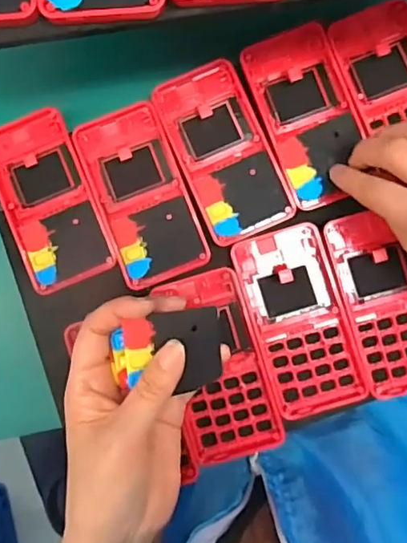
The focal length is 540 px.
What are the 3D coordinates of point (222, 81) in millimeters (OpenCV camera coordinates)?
(14, -137, 376)

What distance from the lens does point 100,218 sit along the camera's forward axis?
1.210 feet

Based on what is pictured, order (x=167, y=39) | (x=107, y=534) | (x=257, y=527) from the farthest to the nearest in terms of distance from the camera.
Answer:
(x=167, y=39), (x=257, y=527), (x=107, y=534)

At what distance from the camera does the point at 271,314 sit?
384 millimetres

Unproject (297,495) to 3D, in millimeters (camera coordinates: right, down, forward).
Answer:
(57, 136, 354)

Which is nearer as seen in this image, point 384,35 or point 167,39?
point 384,35

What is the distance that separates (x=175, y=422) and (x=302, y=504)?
0.297 ft

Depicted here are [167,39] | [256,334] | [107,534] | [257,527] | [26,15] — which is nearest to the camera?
[26,15]

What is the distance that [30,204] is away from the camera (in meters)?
0.379

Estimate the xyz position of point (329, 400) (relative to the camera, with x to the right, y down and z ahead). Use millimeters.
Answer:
(84, 85, 381)

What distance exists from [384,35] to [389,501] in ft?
0.995

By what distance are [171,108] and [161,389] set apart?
19.7cm

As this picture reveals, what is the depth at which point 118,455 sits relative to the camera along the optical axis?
0.289m

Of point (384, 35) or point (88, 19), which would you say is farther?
point (384, 35)

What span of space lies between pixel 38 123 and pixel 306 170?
193 mm

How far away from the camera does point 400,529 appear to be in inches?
11.95

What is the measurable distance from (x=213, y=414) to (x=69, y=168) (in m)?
0.200

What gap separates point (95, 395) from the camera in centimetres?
31.0

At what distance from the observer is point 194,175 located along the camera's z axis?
373 millimetres

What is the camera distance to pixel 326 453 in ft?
1.212

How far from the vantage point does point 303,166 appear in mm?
369

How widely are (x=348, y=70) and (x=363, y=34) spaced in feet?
0.100

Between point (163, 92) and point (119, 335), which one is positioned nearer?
point (119, 335)
